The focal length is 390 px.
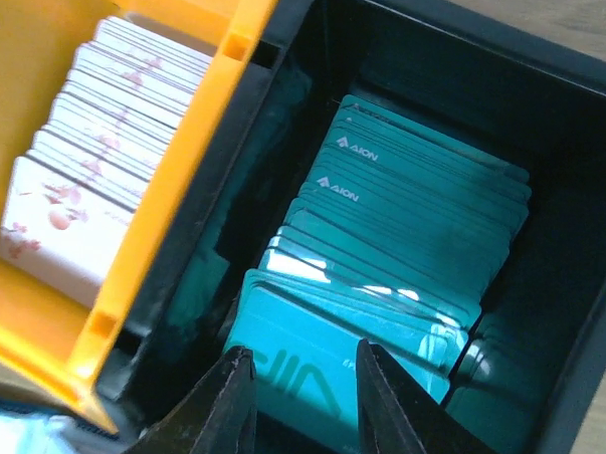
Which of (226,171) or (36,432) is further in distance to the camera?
(36,432)

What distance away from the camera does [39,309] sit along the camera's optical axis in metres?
0.16

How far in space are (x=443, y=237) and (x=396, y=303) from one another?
3.4 centimetres

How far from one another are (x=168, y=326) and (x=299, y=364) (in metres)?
0.07

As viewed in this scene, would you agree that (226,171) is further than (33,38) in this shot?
No

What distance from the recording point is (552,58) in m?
0.12

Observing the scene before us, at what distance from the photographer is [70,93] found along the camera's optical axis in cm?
18.4

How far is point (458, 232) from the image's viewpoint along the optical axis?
0.17 metres

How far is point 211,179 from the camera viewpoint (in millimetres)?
115

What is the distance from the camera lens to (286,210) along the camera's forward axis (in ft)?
0.59

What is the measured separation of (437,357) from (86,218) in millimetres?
165

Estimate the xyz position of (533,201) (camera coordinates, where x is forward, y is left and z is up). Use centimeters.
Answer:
(16.7, -9.8, 1.1)

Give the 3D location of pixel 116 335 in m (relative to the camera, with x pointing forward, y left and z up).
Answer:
(0.113, 0.054, -0.032)

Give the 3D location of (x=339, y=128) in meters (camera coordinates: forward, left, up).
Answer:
(0.171, -0.016, 0.043)

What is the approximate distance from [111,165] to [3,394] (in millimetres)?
129

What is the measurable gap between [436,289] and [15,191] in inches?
7.76

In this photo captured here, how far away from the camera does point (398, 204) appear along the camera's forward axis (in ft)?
0.55

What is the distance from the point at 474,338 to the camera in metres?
0.16

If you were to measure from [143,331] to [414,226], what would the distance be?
11.1 centimetres

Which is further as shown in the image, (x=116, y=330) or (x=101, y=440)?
(x=101, y=440)

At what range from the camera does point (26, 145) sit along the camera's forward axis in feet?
0.63
